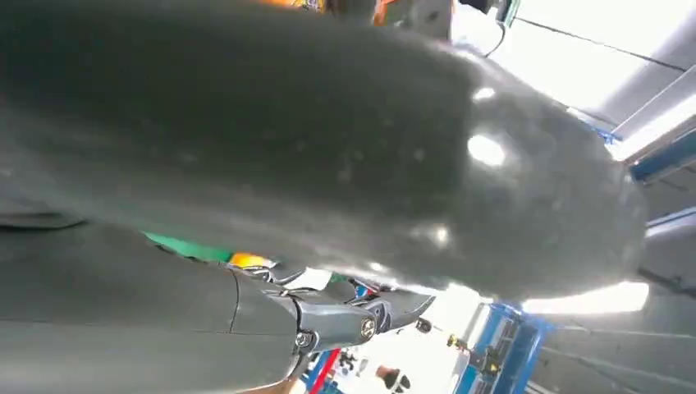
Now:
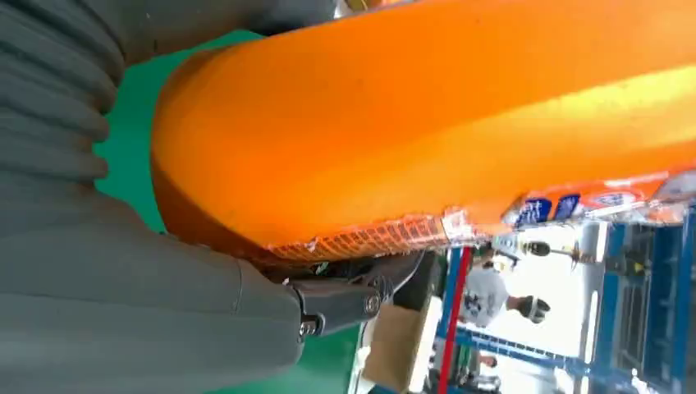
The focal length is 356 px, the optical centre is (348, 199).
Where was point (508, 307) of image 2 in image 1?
[376, 374]
